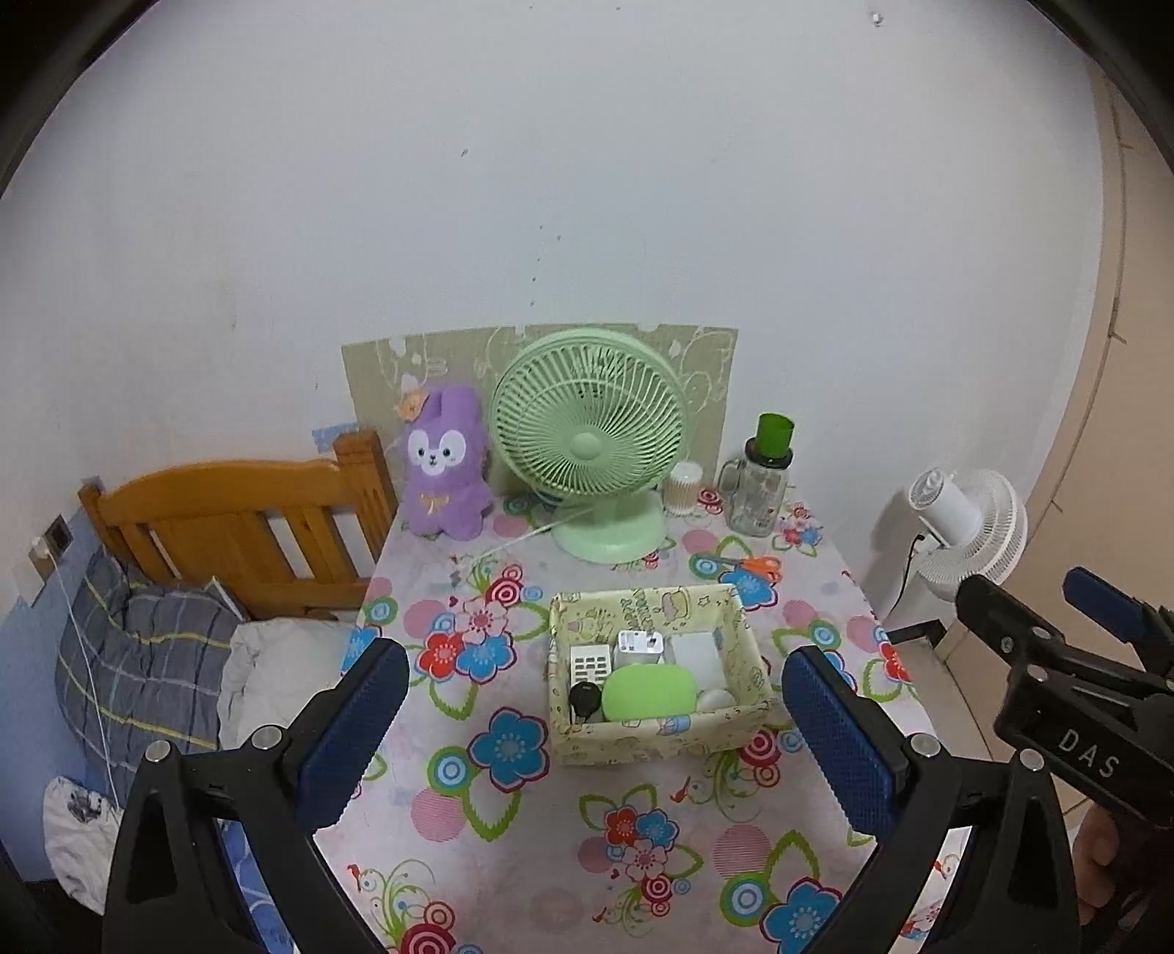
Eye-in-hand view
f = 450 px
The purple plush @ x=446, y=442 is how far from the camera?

60.9 cm.

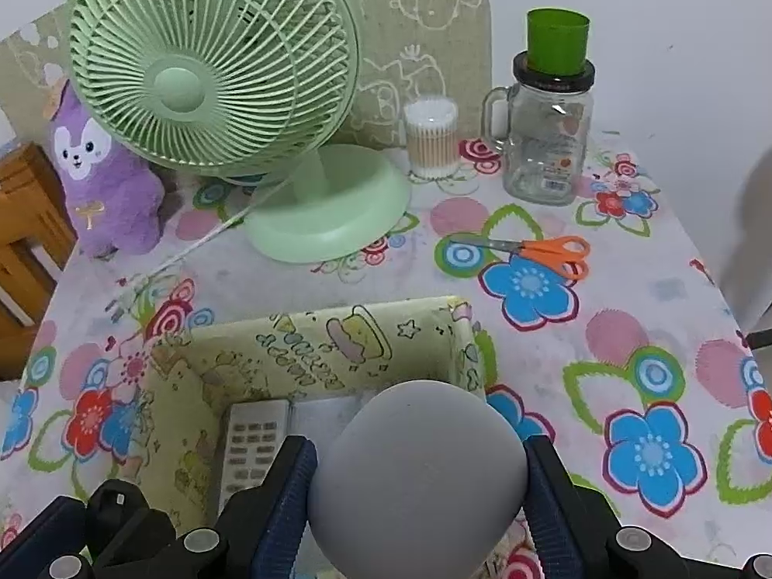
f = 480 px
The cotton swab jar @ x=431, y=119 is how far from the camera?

43.6 cm.

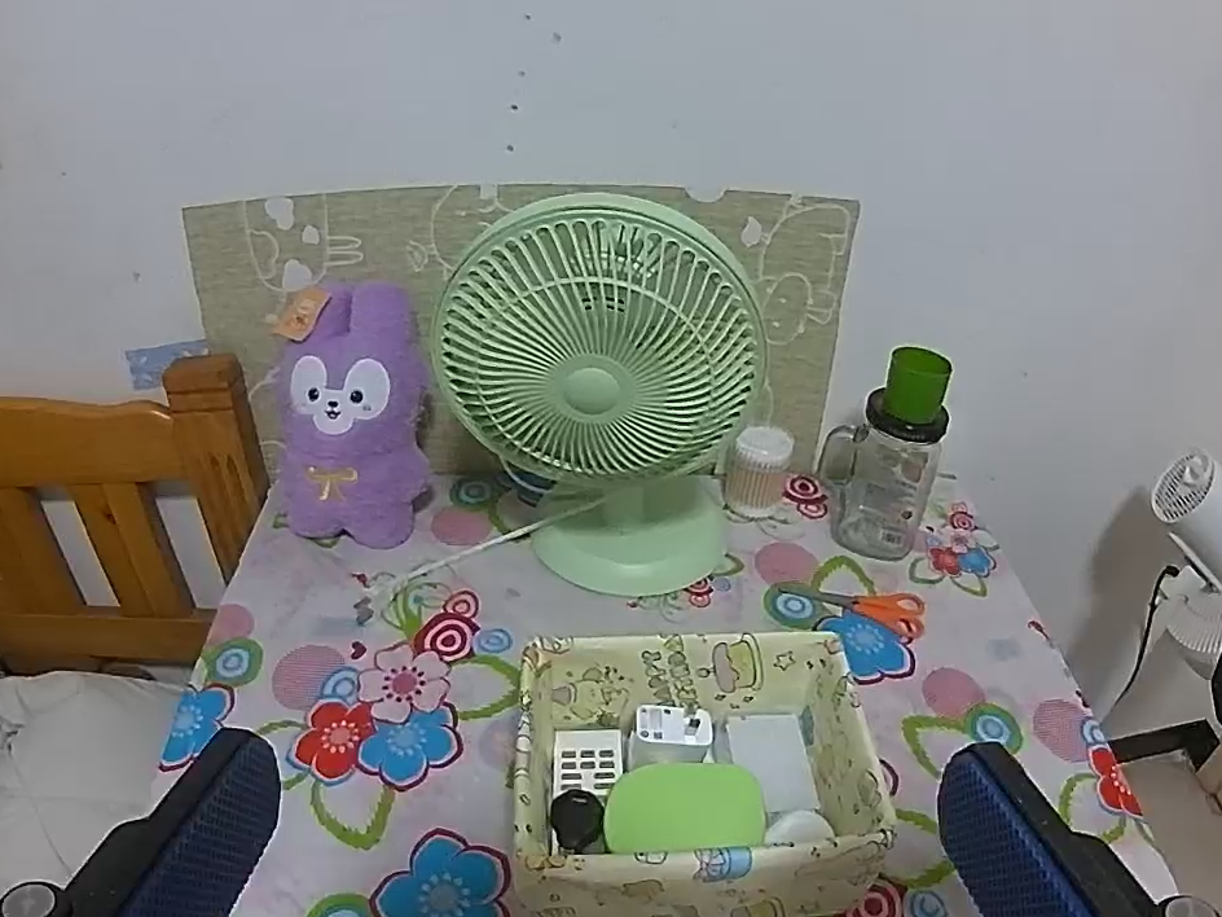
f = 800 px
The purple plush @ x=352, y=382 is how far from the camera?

63.2 cm.

